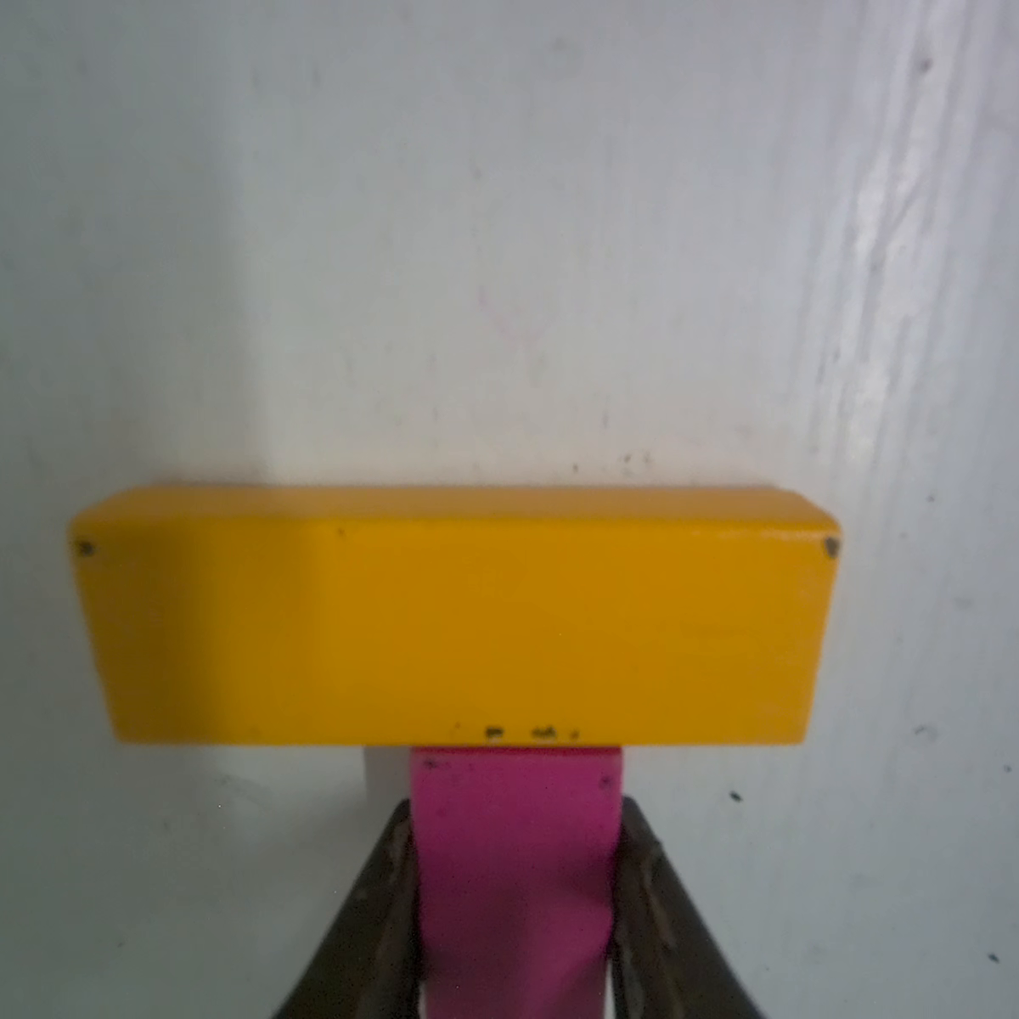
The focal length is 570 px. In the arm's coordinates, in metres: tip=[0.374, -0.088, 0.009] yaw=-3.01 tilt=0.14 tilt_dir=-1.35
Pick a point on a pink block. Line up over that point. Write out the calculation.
Pink block: at (513, 890)
Going straight down, the gripper lands at: (521, 825)
Error right in the image ≈ -0.002 m
Error up in the image ≈ 0.003 m
Image right, in the arm's axes = (cos(yaw), sin(yaw)) = (cos(-3.01), sin(-3.01)) = (-0.991, -0.131)
Image up, in the arm's axes = (-sin(yaw), cos(yaw)) = (0.131, -0.991)
Move = error right × image right + error up × image up = -0.002 × (-0.991, -0.131) + 0.003 × (0.131, -0.991) = (0.002, -0.003) m
New position = tip + move = (0.374, -0.088) + (0.002, -0.003) = (0.376, -0.091) m
Length of the move = √(0.002² + (-0.003)²) = 0.004 m
Lined up already (within 0.02 m)? 0.004 < 0.02, so yes
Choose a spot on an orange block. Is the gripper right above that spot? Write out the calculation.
Orange block: at (457, 617)
Going straight down, the gripper lands at: (521, 825)
Error right in the image ≈ -0.008 m
Error up in the image ≈ 0.043 m
Image right, in the arm's axes = (cos(yaw), sin(yaw)) = (cos(-3.01), sin(-3.01)) = (-0.991, -0.131)
Image up, in the arm's axes = (-sin(yaw), cos(yaw)) = (0.131, -0.991)
Move = error right × image right + error up × image up = -0.008 × (-0.991, -0.131) + 0.043 × (0.131, -0.991) = (0.014, -0.042) m
New position = tip + move = (0.374, -0.088) + (0.014, -0.042) = (0.388, -0.130) m
Length of the move = √(0.014² + (-0.042)²) = 0.044 m
Lined up (within 0.02 m)? 0.044 ≥ 0.02, so no
